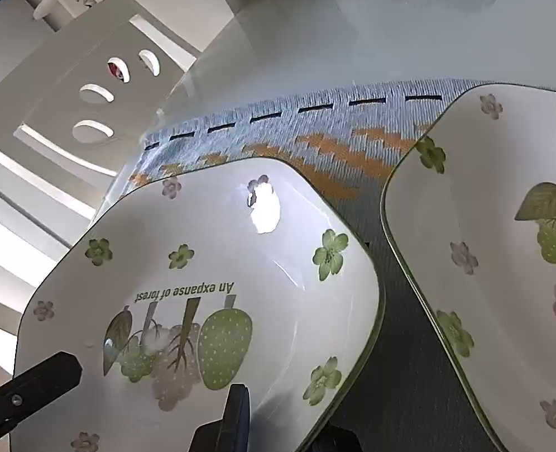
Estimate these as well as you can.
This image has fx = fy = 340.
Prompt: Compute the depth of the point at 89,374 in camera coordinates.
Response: About 0.156 m from the camera.

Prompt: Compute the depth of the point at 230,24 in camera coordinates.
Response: About 0.530 m from the camera.

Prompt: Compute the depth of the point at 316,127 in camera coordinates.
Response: About 0.233 m from the camera.

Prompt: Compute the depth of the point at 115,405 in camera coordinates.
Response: About 0.142 m from the camera.

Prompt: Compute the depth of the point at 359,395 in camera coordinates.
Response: About 0.119 m from the camera.

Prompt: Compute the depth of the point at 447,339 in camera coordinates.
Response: About 0.088 m from the camera.

